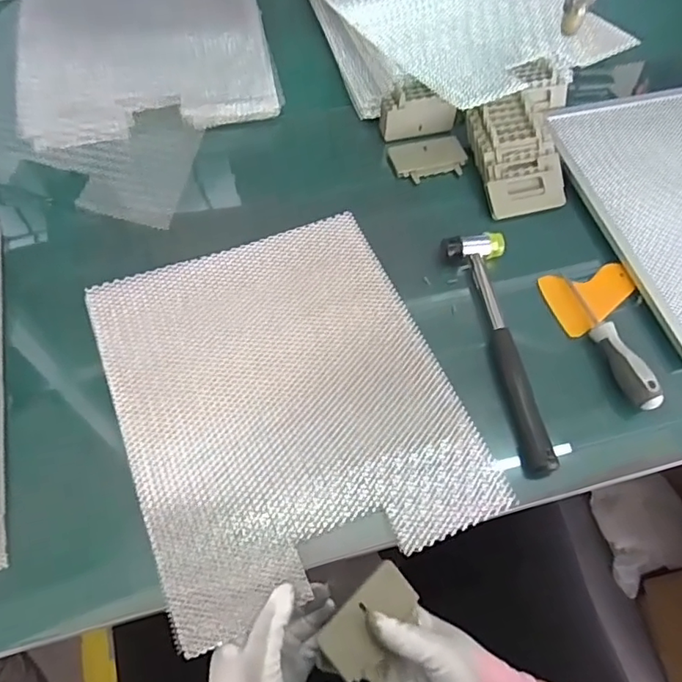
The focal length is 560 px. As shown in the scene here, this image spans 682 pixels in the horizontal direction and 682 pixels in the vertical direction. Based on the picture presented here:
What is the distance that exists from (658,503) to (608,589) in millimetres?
199

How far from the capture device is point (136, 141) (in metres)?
0.597

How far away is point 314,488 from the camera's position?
45.3 centimetres

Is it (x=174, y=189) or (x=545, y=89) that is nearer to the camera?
(x=174, y=189)

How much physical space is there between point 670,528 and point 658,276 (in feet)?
1.732

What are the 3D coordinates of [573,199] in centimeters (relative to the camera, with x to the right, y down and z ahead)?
(25.6, -15.6, 61.6)

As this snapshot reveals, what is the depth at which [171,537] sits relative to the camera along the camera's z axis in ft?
1.396

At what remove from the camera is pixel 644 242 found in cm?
83.9

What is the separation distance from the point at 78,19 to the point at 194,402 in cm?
48.6

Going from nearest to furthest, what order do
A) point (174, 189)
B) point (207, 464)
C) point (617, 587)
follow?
point (207, 464) < point (174, 189) < point (617, 587)

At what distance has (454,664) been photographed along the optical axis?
16.00 inches

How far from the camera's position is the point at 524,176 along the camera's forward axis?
60.8 cm

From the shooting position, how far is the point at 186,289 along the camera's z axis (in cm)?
53.5

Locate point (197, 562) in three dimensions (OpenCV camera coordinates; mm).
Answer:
(-108, 167, 423)

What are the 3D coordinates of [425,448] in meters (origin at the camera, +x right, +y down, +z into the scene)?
(0.072, 0.091, 0.473)

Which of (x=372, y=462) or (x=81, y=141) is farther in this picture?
(x=81, y=141)

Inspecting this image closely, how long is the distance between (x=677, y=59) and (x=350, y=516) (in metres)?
1.173

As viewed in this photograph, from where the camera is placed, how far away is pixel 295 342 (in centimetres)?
52.0

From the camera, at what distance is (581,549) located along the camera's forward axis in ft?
3.717

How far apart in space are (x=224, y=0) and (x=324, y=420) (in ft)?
1.743

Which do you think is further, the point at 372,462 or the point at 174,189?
the point at 174,189

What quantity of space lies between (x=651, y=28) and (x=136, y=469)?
1263 mm

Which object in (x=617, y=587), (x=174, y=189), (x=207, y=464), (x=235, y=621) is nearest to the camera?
(x=235, y=621)
